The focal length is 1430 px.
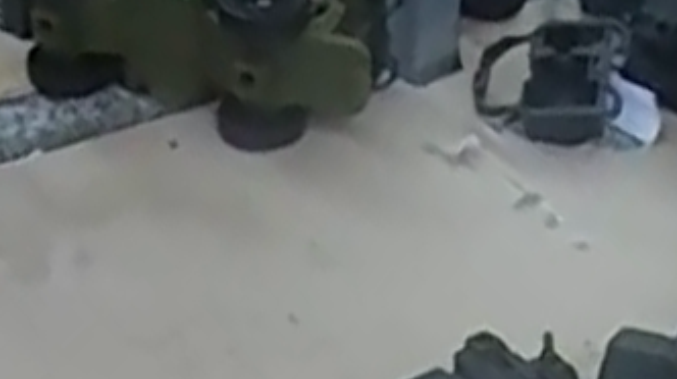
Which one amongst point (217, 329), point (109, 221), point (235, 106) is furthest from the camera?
point (235, 106)

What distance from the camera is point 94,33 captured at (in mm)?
740

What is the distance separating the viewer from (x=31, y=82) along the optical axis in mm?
758

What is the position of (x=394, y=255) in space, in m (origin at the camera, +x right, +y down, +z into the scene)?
(0.025, 0.030, 0.645)

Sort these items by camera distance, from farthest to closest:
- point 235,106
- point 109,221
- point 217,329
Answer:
1. point 235,106
2. point 109,221
3. point 217,329

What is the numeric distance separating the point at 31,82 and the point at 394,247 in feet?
0.77

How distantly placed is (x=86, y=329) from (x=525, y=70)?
284mm

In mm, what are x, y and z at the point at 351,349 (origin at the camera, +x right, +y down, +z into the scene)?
(5, 66, 586)

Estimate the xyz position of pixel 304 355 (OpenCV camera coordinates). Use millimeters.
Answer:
(-14, 68, 581)

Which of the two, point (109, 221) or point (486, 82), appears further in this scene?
point (486, 82)

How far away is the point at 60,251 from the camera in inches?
25.24

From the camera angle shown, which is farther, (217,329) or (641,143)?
(641,143)

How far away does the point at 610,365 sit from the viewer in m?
0.54

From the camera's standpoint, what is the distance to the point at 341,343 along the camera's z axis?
0.59 m

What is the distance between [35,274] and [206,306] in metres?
0.09

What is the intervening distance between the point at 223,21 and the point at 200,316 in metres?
0.17

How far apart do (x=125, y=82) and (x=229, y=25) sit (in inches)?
3.26

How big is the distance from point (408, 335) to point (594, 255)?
0.322 ft

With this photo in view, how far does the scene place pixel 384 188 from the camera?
69.0cm

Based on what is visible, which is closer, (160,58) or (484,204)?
(484,204)

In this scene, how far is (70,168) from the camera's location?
707 millimetres

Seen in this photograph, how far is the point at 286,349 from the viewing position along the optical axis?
58.3cm

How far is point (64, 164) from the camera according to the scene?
27.97 inches
